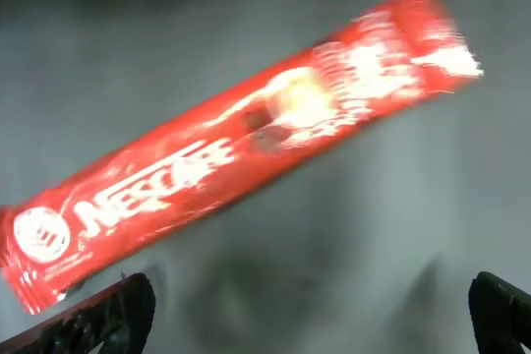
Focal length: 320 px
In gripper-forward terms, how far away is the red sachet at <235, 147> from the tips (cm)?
1.6 cm

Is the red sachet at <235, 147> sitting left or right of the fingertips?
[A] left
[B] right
[A]

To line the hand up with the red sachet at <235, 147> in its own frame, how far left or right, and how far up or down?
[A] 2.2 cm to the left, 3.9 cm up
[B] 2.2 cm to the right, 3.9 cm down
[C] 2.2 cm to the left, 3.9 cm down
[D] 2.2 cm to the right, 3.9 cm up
[A]

